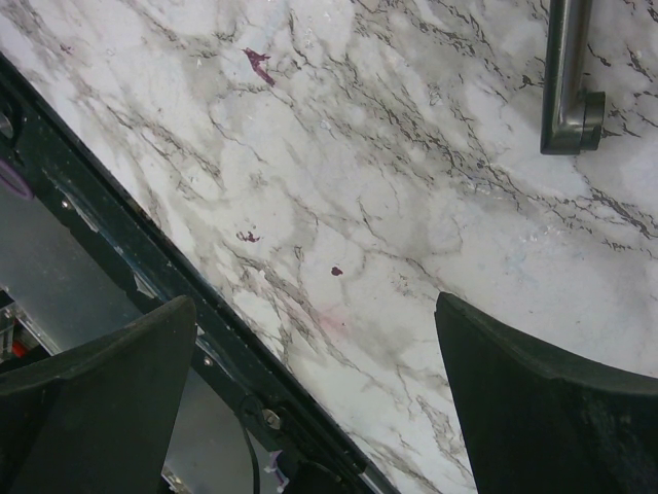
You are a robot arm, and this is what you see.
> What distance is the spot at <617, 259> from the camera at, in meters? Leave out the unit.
0.198
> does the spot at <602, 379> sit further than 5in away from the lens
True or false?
false
